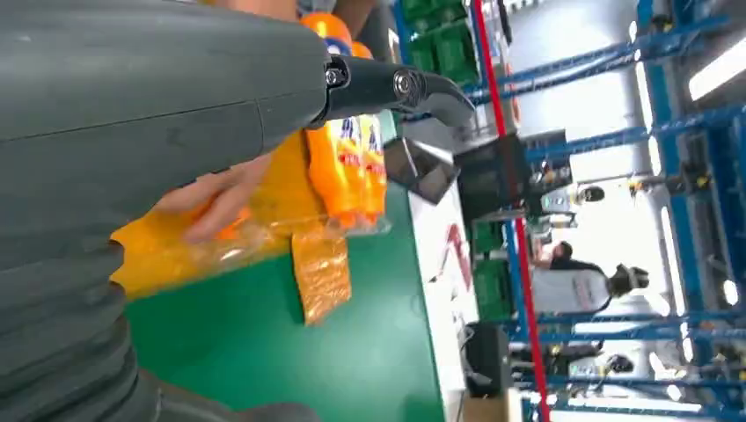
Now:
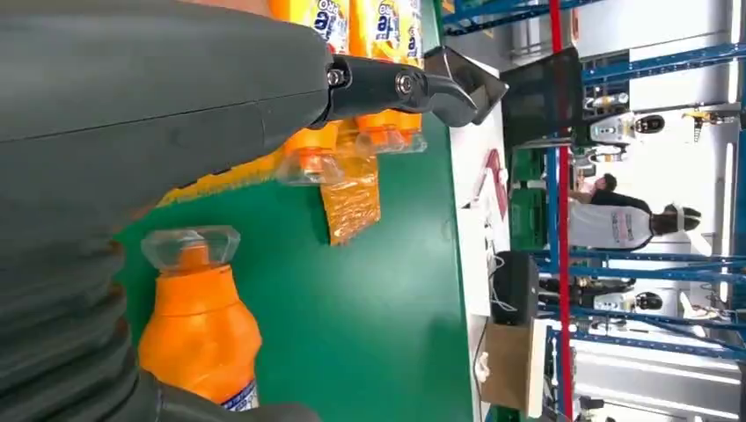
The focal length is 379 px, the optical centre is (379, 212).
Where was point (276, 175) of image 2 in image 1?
[254, 262]
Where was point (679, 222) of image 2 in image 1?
[632, 282]
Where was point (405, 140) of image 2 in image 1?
[370, 221]
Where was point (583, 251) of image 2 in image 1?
[551, 318]
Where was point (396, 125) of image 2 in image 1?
[362, 208]
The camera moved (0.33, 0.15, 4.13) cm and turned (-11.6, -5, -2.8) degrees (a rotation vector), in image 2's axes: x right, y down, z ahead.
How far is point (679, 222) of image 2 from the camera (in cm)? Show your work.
Same point in image 1: (632, 282)
Lens distortion: small
With the camera's turn undone = (632, 282) rotated by (11.6, 5, 2.8) degrees = (675, 220)
Shift in x = 675 - 679 = -4 px, too small to triangulate
Depth by eye: about 193.8 cm
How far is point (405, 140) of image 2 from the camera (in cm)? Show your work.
Same point in image 1: (370, 221)
Lens distortion: small
With the camera's turn undone = (370, 221) rotated by (11.6, 5, 2.8) degrees = (405, 144)
Shift in y = 144 - 140 = 4 px, too small to triangulate
Depth by eye: about 48.3 cm
